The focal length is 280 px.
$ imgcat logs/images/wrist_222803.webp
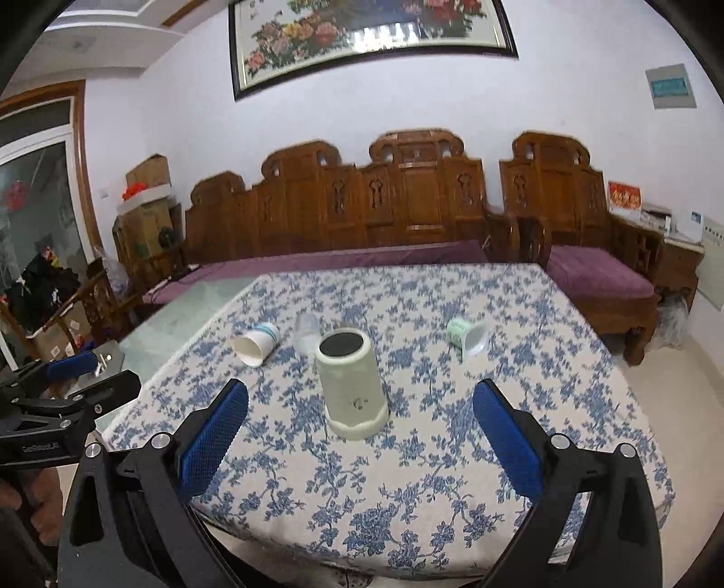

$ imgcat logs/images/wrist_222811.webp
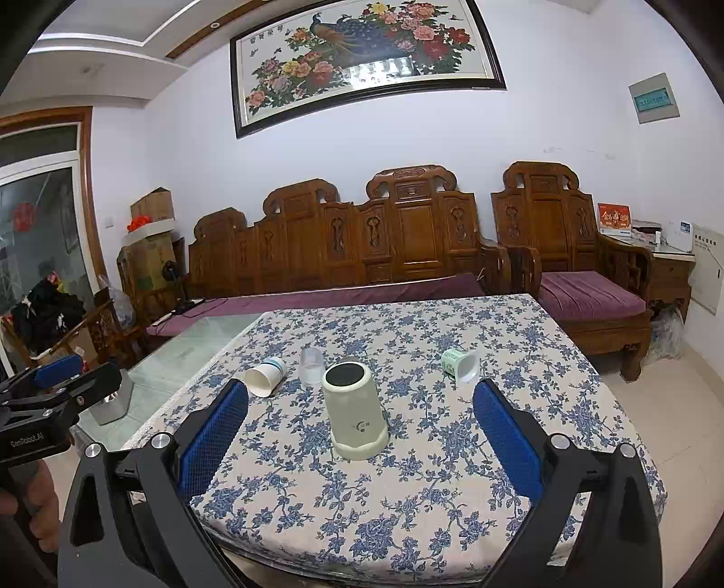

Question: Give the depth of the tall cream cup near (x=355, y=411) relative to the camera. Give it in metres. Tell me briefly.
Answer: 0.35 meters, roughly.

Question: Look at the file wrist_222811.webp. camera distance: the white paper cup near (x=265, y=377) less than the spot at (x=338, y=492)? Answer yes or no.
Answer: no

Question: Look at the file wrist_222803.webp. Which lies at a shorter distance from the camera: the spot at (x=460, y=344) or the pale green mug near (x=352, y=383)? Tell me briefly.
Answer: The pale green mug near (x=352, y=383), it seems.

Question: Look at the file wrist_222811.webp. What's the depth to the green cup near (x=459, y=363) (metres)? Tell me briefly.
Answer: 0.49 meters or so.

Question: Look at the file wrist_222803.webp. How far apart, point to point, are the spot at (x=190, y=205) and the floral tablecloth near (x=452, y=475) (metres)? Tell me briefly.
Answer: Roughly 2.40 meters in a straight line.

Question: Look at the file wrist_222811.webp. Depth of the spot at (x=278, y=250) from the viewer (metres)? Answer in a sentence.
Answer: I'd estimate 1.75 meters.

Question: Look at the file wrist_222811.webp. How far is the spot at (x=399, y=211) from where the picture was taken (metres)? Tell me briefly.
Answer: Roughly 1.52 meters from the viewpoint.

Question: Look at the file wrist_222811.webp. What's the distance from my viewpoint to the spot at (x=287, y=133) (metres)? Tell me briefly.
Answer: Looks like 1.54 meters.

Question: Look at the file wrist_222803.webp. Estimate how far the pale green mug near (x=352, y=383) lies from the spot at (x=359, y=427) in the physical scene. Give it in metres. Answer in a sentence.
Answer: The distance is about 0.08 meters.

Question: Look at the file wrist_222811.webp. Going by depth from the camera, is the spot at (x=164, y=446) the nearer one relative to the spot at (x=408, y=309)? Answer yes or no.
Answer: yes

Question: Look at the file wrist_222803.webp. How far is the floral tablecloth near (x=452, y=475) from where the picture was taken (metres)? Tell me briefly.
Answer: 0.28 meters, roughly.

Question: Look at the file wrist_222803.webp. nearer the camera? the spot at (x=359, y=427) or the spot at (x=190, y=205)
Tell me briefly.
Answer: Going with the spot at (x=359, y=427).

